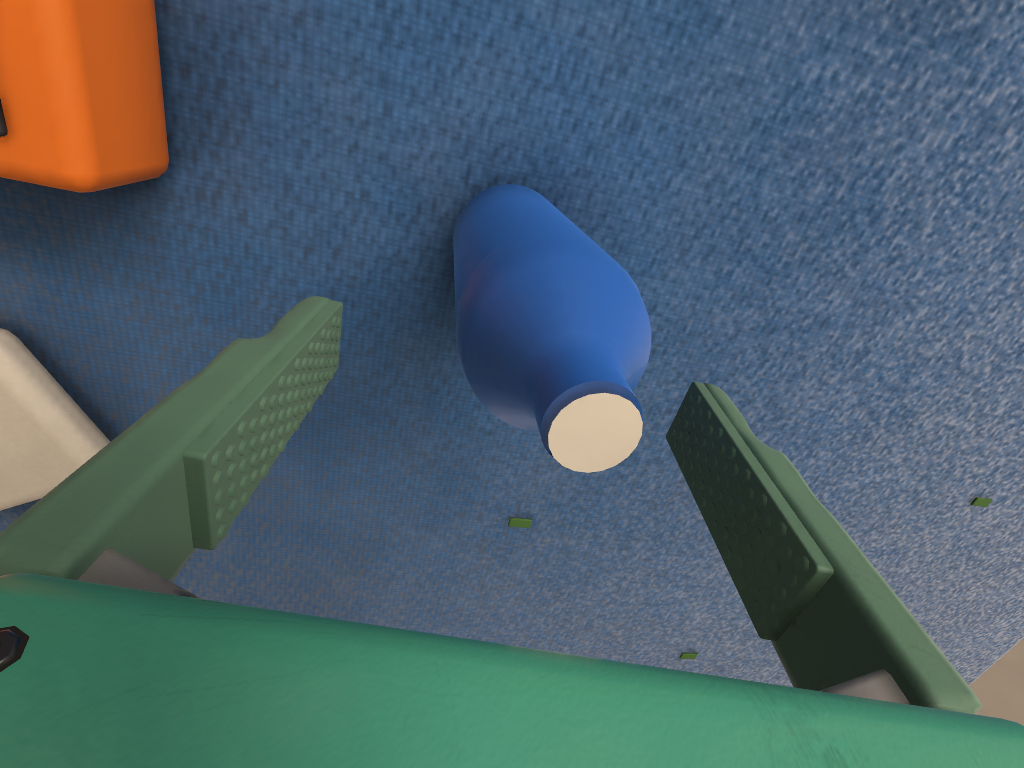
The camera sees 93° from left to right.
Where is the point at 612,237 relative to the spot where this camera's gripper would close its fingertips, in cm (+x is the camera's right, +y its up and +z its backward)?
(5.1, 7.3, -10.3)

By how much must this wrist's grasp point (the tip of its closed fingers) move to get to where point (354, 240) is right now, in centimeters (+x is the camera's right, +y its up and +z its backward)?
(-7.8, 6.7, -9.0)

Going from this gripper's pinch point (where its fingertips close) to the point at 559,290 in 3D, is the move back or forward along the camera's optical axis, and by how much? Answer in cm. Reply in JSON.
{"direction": "back", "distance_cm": 2.9}

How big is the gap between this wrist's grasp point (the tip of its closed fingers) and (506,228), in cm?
4.7

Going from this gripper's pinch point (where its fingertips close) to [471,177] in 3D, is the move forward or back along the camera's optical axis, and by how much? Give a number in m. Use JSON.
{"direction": "forward", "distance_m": 0.082}

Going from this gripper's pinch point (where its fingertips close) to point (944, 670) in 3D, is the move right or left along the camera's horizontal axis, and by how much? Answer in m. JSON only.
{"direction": "right", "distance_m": 0.063}

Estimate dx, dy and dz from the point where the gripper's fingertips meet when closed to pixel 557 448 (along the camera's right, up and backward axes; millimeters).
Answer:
(8, -16, 46)

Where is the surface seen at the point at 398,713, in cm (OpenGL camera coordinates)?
(-0.9, -2.7, -3.9)

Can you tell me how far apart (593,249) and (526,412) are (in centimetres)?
4.7

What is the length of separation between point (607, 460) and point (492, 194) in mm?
152

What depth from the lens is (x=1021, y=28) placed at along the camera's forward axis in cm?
22.3

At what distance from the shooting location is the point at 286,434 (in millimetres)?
111

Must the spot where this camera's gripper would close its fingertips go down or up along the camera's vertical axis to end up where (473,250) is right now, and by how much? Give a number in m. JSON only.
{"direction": "up", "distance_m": 0.041}

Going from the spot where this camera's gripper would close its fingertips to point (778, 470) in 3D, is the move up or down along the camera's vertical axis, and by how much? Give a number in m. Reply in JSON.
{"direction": "down", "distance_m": 0.023}

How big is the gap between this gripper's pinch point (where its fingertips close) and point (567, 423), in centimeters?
5.1

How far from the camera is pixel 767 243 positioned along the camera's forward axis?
0.855 feet

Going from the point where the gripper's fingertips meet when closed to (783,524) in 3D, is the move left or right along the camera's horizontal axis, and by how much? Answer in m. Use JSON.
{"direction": "right", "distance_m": 0.053}

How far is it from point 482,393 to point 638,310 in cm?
4.7

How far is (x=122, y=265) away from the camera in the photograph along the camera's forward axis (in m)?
0.230

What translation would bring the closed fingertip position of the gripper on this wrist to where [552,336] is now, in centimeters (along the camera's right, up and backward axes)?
(0.8, 0.8, 3.3)
